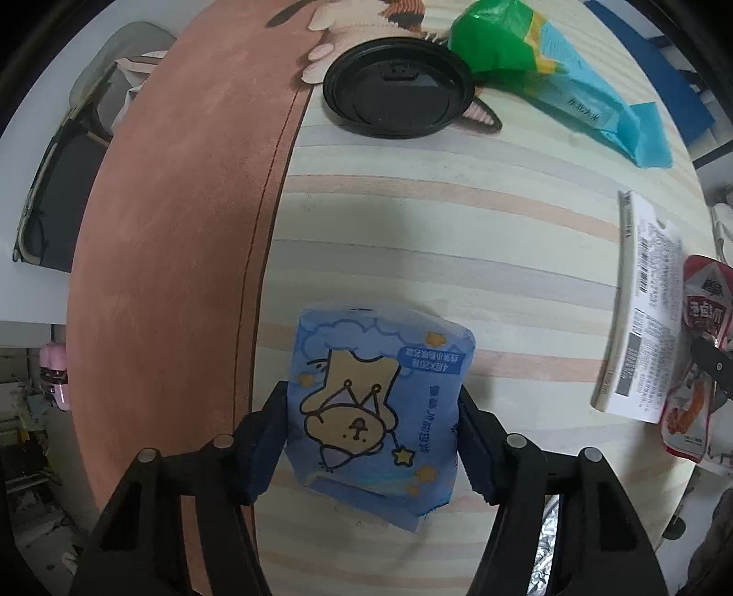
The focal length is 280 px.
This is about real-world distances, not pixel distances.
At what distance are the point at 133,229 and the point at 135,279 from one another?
0.155 ft

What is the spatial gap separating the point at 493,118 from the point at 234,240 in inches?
7.65

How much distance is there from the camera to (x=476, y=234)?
14.6 cm

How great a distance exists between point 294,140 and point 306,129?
1.2 cm

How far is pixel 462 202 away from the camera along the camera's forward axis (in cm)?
14.7

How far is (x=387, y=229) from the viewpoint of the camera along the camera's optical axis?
0.493ft

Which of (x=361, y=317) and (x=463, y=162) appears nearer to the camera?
(x=361, y=317)

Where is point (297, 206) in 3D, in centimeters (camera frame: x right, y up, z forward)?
(-4.2, 6.3, 15.6)

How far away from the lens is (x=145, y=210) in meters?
0.170

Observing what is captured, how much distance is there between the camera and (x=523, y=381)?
0.140 meters

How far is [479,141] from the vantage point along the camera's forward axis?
0.484 feet

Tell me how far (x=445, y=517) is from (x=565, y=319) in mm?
145

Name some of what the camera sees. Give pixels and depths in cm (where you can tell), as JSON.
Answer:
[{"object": "brown cloth", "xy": [174, 256], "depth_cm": 16.3}, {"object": "striped table", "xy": [435, 220], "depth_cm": 14.8}, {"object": "blue tissue pack", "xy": [378, 412], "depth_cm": 9.6}, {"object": "foil blister pack", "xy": [545, 550]}, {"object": "black lid", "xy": [398, 87], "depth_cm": 14.9}]

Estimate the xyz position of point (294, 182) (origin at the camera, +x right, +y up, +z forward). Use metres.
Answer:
(-0.046, 0.080, 0.156)

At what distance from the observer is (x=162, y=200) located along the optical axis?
16.8 centimetres

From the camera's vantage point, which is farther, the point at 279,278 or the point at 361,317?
the point at 279,278

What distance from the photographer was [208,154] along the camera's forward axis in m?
0.166

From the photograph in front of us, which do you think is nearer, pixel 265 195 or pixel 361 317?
pixel 361 317
